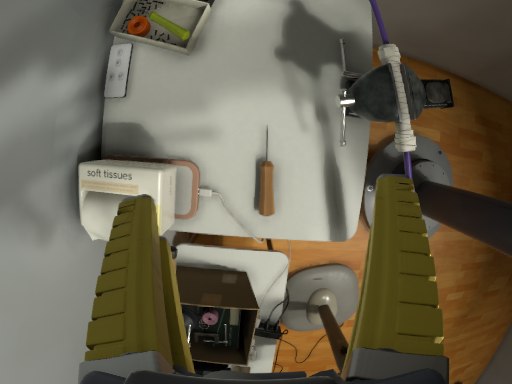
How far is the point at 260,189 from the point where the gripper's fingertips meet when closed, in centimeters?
22.0

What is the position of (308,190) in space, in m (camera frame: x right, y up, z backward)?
(0.075, 0.002, -0.368)

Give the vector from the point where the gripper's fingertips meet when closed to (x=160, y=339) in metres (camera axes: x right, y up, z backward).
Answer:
(-0.033, -0.028, 0.083)

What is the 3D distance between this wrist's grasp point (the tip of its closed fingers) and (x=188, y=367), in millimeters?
89

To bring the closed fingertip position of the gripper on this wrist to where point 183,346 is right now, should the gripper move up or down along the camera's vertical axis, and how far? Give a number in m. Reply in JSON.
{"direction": "down", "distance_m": 0.047}

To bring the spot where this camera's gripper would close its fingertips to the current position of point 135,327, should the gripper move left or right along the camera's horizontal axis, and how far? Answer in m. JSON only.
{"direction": "left", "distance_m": 0.040}

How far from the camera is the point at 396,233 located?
0.280 feet

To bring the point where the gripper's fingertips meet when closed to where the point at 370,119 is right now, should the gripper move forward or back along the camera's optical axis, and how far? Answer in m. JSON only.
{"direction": "forward", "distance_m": 0.109}

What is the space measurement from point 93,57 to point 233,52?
20.5cm

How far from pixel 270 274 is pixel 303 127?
0.593 m

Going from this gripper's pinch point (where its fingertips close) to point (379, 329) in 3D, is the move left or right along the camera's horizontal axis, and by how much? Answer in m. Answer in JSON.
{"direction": "right", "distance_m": 0.026}

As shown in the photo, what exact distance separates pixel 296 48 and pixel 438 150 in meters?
1.062

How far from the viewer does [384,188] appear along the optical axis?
0.116 meters

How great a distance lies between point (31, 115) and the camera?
0.638 ft

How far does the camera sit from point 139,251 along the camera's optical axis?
0.311ft

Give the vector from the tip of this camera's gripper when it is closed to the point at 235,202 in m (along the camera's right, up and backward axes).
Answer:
(-0.034, -0.001, -0.222)

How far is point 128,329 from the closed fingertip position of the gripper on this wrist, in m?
0.098

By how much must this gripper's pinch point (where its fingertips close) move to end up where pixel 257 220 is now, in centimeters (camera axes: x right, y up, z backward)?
(-0.3, -2.7, -22.8)

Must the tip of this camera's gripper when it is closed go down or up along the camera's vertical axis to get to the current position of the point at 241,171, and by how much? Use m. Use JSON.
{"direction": "up", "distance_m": 0.043}

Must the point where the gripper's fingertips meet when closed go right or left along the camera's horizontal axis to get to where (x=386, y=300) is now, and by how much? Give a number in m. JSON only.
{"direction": "right", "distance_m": 0.031}
